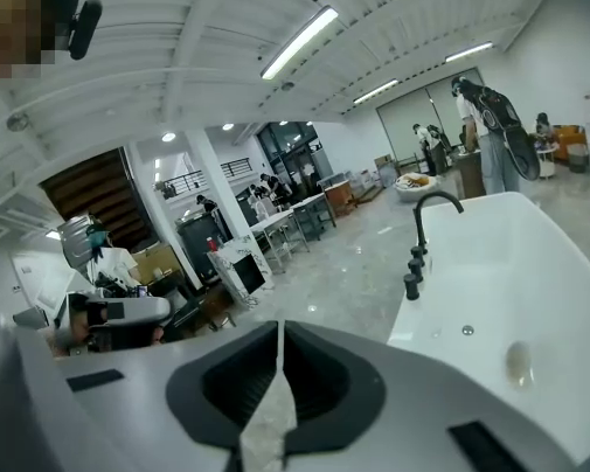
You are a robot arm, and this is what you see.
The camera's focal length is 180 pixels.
**How far from the camera would you say the surface at <180, 275> is?
A. 5.0 ft B. 20.4 ft C. 12.8 ft D. 8.0 ft**
A

**Which would the camera see as farther away: the surface at <389, 205> or the faucet near <418, 221>?
A. the surface at <389, 205> B. the faucet near <418, 221>**
A

**Determine the distance from the surface at <180, 275> to the faucet near <418, 221>.
A. 6.4 ft B. 4.2 ft**
A

**Which is nearer to us in this shot, the surface at <207, 220> or the surface at <349, 318>?
A. the surface at <207, 220> B. the surface at <349, 318>**
B

**Of the surface at <145, 229> and the surface at <201, 143>, which one is farther from the camera?
A. the surface at <201, 143> B. the surface at <145, 229>**
B

**What's the depth to the surface at <358, 241>?
A. 34.0 ft B. 8.7 ft C. 17.2 ft D. 4.4 ft**
B

**Please estimate how far the surface at <201, 143> lies from the surface at <349, 318>.
A. 17.6 ft B. 33.1 ft C. 62.0 ft D. 9.4 ft**
D

